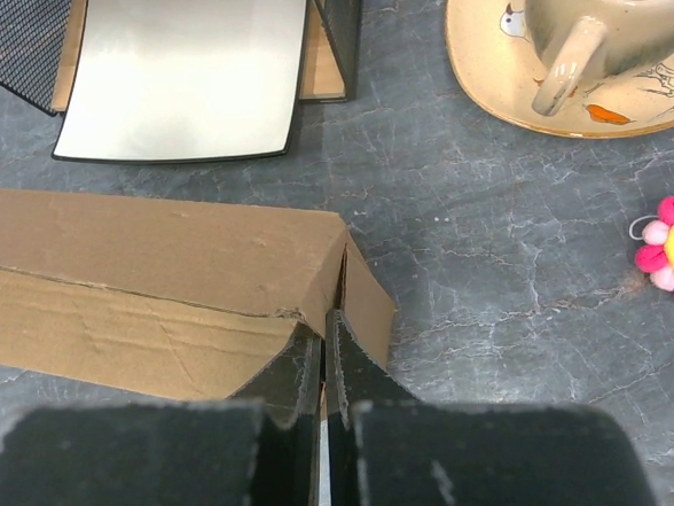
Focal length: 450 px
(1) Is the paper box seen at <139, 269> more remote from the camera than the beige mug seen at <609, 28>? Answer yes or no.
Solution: no
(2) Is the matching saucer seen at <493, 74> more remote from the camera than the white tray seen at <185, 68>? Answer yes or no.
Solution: no
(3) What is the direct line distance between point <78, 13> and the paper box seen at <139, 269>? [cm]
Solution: 41.4 cm
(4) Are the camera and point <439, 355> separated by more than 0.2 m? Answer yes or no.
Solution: yes
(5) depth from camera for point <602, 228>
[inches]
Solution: 12.0 in
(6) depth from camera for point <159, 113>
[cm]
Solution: 37.2 cm
